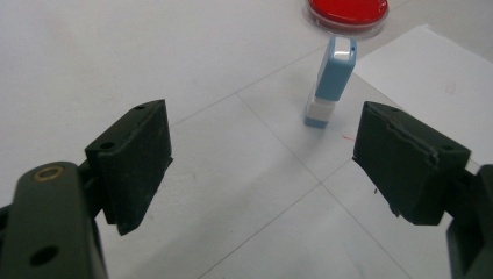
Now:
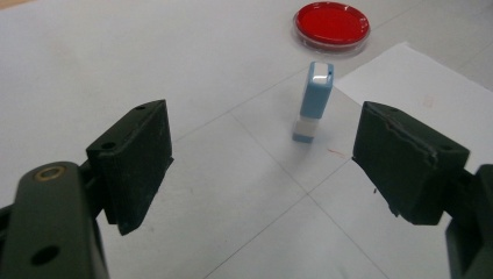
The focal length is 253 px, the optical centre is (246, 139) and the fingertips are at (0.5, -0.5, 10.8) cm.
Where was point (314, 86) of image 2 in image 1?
[334, 63]
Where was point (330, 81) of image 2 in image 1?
[353, 58]
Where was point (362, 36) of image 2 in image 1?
[380, 16]
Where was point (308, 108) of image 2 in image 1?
[325, 89]
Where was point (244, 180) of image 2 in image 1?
[252, 167]
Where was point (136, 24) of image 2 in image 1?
[137, 0]
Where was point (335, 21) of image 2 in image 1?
out of view
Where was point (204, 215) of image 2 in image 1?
[208, 203]
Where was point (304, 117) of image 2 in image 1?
[319, 100]
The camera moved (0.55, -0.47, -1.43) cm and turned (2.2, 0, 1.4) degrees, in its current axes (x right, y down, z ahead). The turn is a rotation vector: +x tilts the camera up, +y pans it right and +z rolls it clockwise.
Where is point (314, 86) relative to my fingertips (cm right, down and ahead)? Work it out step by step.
Same point in image 1: (334, 63)
Lens distortion: small
With the camera's turn undone = (334, 63) rotated by (-2.2, 0, -1.4) degrees = (331, 71)
Disparity in x = 331 - 314 = 17 px
Pixels from centre = 331 - 246 = 85 px
Depth = (focal length * move right - pixels from centre * move ahead) / disparity = (253 * 0.55 - 85 * (-1.43)) / 17 = (139.15 - (-121.55)) / 17 = 260.7 / 17 = 15.3 cm
Right of the camera = (x - centre x) * depth / focal length = (314 - 246) * 15.3 / 253 = 4.1 cm
Down from the camera = (y - centre y) * depth / focal length = (86 - 139) * 15.3 / 253 = -3.2 cm
Offset = (right, down, depth) - fingertips = (4.1, -3.2, 15.3) - (0.5, -0.5, 10.8) = (3.6, -2.7, 4.5) cm
If I closed now, would that point be between the fingertips? no
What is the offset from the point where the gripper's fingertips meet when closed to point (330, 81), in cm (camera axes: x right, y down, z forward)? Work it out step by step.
Same point in image 1: (353, 58)
Lens distortion: small
With the camera's turn undone = (353, 58) rotated by (-2.2, 0, -1.4) degrees = (350, 66)
Disparity in x = 350 - 330 = 20 px
Pixels from centre = 350 - 246 = 104 px
Depth = (focal length * move right - pixels from centre * move ahead) / disparity = (253 * 0.55 - 104 * (-1.43)) / 20 = (139.15 - (-148.72)) / 20 = 287.87 / 20 = 14.4 cm
Right of the camera = (x - centre x) * depth / focal length = (330 - 246) * 14.4 / 253 = 4.8 cm
Down from the camera = (y - centre y) * depth / focal length = (81 - 139) * 14.4 / 253 = -3.3 cm
Offset = (right, down, depth) - fingertips = (4.8, -3.3, 14.4) - (0.5, -0.5, 10.8) = (4.3, -2.8, 3.6) cm
If I closed now, would that point be between the fingertips? no
